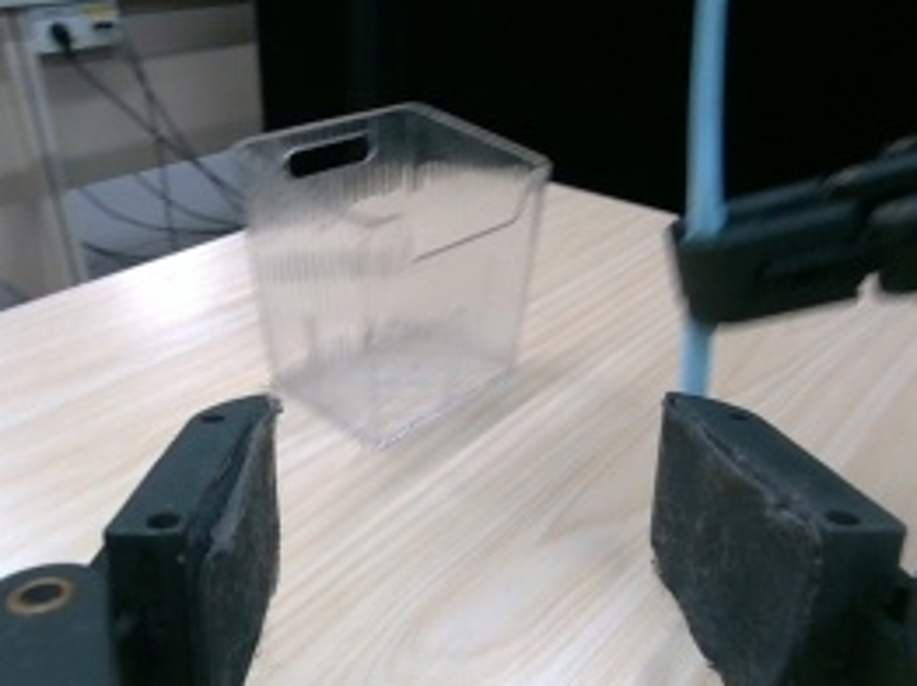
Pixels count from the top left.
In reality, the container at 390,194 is 12 centimetres wide.
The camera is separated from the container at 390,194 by 38 centimetres.
